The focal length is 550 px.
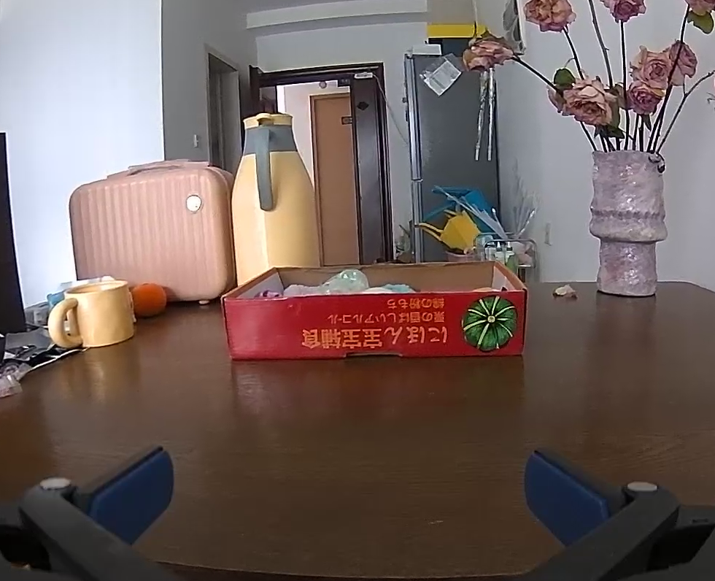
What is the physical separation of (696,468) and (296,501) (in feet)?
0.867

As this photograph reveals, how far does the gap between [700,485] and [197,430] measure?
1.223ft

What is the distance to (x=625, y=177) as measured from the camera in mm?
786

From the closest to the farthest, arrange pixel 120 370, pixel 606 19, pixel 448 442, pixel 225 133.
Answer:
pixel 448 442 < pixel 120 370 < pixel 606 19 < pixel 225 133

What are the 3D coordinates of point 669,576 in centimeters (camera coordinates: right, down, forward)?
(4.4, 3.9, 5.9)

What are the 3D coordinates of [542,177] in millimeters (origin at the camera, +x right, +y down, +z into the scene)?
(801, -495, 2233)

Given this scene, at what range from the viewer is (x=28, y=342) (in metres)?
0.609

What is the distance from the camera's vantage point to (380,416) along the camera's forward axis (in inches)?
16.96

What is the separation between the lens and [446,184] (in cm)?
338.3

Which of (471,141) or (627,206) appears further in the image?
(471,141)

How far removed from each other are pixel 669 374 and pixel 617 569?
48.3 cm

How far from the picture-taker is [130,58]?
9.451 feet

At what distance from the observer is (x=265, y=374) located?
0.544m

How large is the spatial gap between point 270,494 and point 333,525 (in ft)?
0.176

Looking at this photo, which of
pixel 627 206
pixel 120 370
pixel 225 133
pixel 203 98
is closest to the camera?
pixel 120 370

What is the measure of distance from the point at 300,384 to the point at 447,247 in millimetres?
2713

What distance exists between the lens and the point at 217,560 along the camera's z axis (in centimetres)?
25.2

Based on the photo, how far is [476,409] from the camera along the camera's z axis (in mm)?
430

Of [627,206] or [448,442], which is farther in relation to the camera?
[627,206]

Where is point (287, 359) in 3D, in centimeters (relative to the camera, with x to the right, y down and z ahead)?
(-7.6, 7.5, 59.0)

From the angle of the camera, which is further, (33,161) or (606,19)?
(33,161)

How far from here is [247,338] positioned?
588 mm

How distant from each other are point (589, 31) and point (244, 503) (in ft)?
5.388
